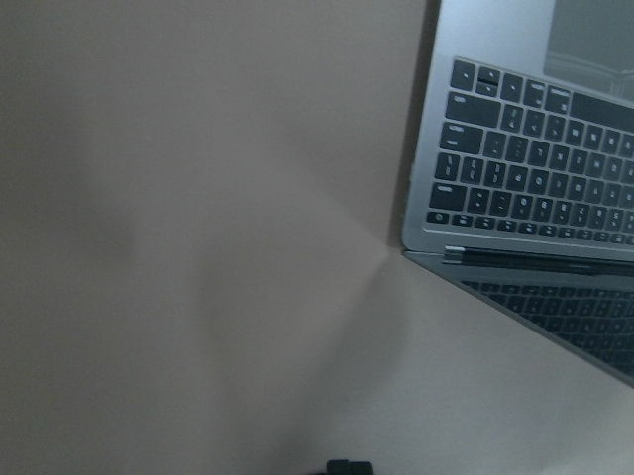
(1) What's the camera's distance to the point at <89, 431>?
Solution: 0.241 metres
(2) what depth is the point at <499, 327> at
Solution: 0.337 metres
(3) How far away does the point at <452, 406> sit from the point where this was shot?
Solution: 0.333 metres
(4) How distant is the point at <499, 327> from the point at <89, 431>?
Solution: 0.273 metres
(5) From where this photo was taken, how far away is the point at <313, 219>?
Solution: 0.267 metres
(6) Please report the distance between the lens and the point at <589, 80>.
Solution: 0.316 metres
